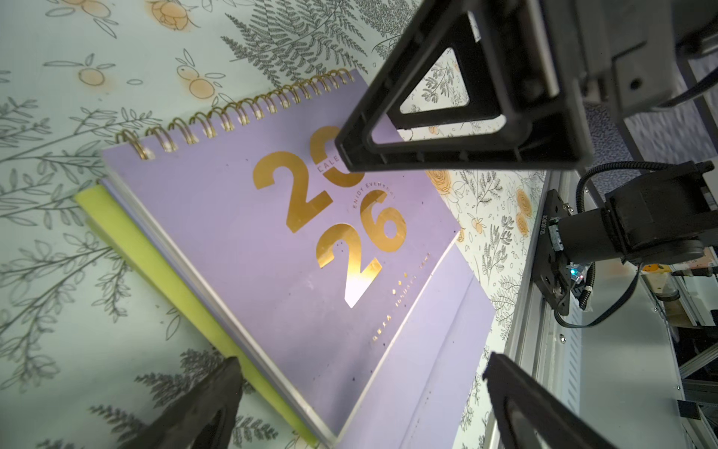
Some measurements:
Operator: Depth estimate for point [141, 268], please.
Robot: I'd estimate 9.6 centimeters.
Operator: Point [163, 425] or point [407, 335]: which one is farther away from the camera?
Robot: It's point [407, 335].
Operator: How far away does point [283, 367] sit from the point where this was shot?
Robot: It's 10.1 centimeters away.
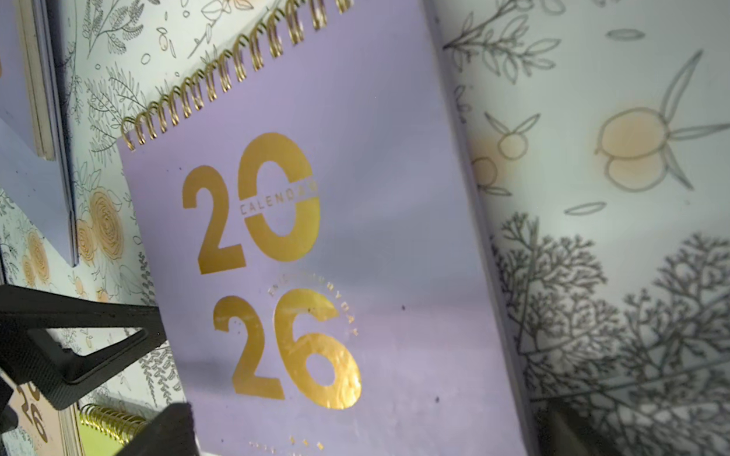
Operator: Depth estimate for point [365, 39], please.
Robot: I'd estimate 9.6 centimeters.
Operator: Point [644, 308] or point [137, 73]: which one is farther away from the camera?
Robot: It's point [137, 73].
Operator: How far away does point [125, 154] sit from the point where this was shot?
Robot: It's 17.8 centimeters away.
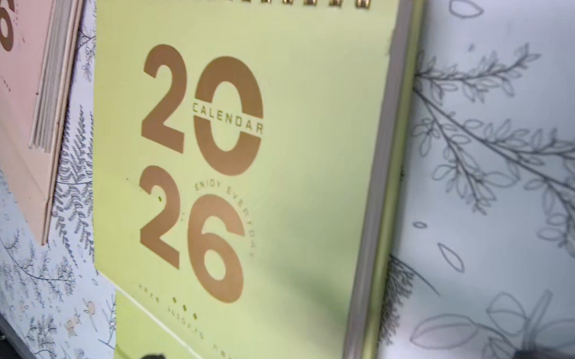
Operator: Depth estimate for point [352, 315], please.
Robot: I'd estimate 10.6 centimeters.
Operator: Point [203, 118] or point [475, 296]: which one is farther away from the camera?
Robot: It's point [203, 118].
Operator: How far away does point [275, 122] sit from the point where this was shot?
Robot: It's 11.4 centimeters away.
